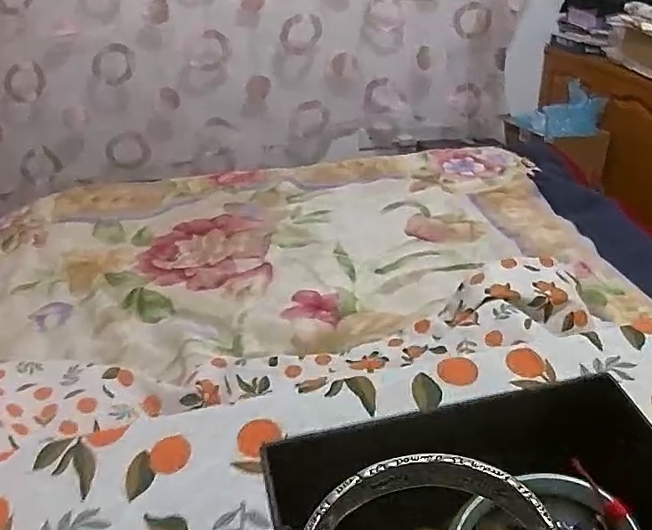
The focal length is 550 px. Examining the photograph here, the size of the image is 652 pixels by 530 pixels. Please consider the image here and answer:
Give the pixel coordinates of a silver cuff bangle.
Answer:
[426, 477]

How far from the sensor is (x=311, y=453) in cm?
16.5

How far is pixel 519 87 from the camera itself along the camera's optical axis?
2.08 metres

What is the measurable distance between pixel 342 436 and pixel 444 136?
204.5 centimetres

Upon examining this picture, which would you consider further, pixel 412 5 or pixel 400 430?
pixel 412 5

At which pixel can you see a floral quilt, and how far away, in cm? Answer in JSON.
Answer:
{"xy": [257, 263], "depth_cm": 95.2}

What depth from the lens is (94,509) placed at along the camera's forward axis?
0.680 ft

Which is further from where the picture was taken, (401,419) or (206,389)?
(206,389)

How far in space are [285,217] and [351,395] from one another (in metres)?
0.86

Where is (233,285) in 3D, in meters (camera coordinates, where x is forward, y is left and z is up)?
(0.892, 0.151, -0.029)

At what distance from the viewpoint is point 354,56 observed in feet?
6.21

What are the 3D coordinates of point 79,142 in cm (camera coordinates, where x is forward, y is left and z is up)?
(179.8, 88.6, 47.4)

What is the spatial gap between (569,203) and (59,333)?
3.387ft

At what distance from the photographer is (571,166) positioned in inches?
50.86

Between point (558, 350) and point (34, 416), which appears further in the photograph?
point (34, 416)

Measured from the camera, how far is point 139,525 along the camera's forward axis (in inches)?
7.89

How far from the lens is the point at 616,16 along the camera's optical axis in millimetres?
1616

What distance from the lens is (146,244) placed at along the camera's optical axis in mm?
1062

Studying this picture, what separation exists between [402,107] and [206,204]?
3.556ft
